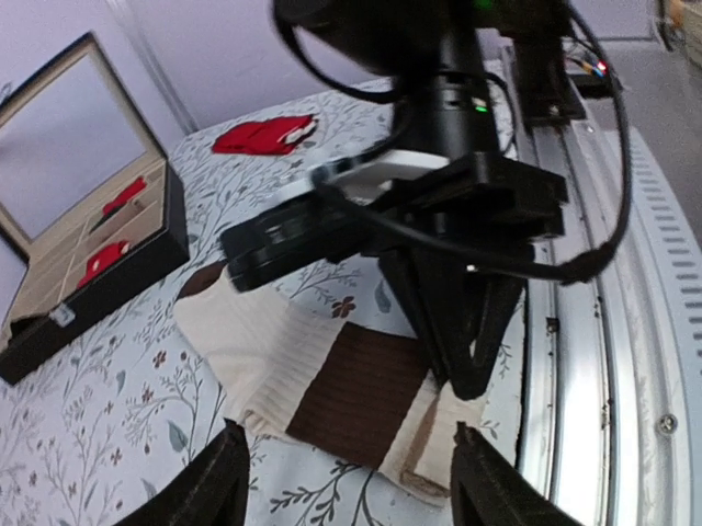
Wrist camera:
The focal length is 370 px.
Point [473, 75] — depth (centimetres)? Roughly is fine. 16
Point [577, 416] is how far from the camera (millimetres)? 148
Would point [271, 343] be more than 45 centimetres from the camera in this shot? no
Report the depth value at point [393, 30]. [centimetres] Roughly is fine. 13
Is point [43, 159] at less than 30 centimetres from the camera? no
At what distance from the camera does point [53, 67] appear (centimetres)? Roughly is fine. 39
